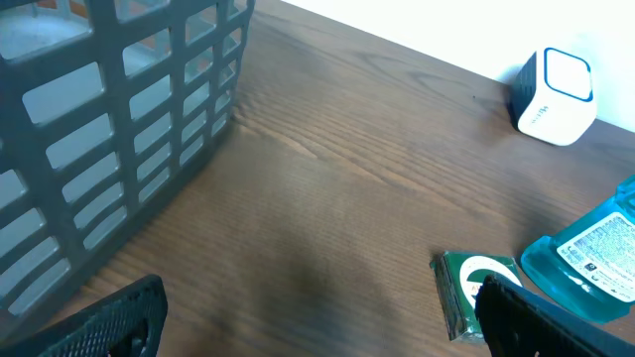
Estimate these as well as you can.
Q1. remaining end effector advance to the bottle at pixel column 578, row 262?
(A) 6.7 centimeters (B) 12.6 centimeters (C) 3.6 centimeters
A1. (B) 12.6 centimeters

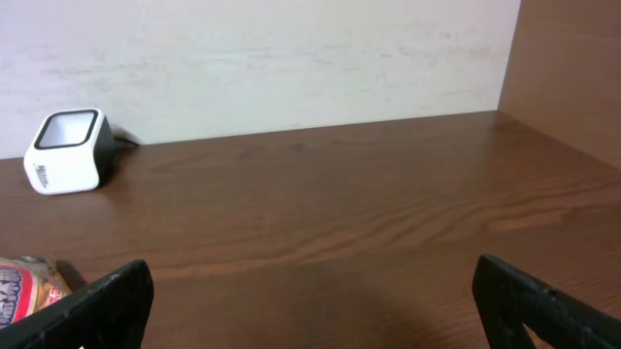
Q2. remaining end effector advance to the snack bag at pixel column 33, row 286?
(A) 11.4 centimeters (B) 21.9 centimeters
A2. (A) 11.4 centimeters

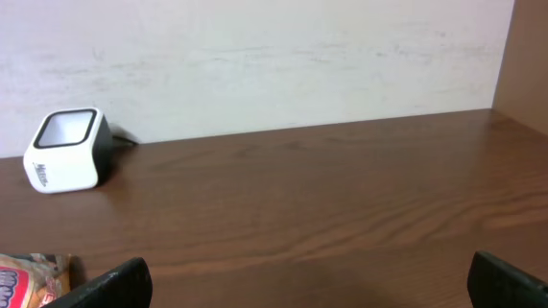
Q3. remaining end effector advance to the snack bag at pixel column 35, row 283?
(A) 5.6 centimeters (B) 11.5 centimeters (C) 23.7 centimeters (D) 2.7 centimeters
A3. (B) 11.5 centimeters

